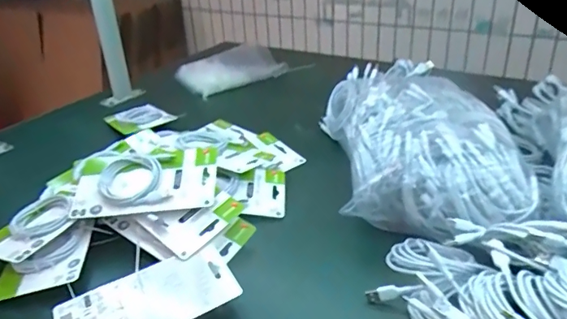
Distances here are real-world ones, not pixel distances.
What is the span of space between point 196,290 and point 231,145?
264mm

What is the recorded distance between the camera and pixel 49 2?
4.410ft

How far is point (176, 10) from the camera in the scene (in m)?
1.599

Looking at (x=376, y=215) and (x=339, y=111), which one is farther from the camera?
(x=339, y=111)

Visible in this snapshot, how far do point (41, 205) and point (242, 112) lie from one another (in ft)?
1.610

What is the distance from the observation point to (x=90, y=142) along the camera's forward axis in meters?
0.977

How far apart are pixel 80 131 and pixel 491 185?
0.802m

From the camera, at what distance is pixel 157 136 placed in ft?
2.531

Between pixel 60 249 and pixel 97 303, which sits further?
pixel 60 249

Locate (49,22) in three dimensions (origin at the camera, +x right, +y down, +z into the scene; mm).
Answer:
(-743, -435, 1475)

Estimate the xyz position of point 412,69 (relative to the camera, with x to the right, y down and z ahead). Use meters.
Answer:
(0.207, -0.145, 0.757)

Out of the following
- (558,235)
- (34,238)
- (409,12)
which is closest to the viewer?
(558,235)

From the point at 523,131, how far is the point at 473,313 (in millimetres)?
385

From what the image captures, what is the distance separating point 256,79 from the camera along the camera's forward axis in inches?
40.65

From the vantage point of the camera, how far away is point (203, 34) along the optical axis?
5.597 ft

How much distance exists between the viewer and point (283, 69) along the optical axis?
3.371ft

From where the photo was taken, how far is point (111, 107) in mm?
979

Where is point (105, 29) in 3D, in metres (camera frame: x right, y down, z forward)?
(-0.326, -0.238, 0.854)

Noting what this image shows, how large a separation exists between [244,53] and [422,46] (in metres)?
0.638

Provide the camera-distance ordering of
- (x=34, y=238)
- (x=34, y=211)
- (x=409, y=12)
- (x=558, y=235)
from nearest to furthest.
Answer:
(x=558, y=235) < (x=34, y=238) < (x=34, y=211) < (x=409, y=12)

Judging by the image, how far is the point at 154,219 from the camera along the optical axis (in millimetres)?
557

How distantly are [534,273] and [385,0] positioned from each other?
109.1 centimetres

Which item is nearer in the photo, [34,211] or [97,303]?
[97,303]
